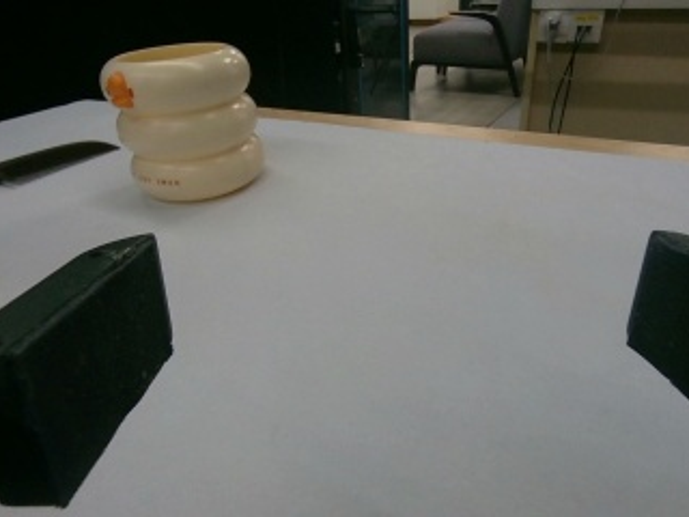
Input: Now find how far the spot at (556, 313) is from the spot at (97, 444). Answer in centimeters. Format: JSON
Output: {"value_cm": 19.8}
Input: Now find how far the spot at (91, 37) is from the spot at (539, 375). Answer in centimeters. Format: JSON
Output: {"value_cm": 152.0}
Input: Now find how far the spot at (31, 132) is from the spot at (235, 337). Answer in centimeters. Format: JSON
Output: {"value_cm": 51.2}
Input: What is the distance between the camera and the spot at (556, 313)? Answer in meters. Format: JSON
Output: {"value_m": 0.213}
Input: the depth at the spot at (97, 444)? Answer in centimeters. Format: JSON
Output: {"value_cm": 6.9}
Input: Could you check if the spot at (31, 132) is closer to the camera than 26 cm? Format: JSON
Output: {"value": false}
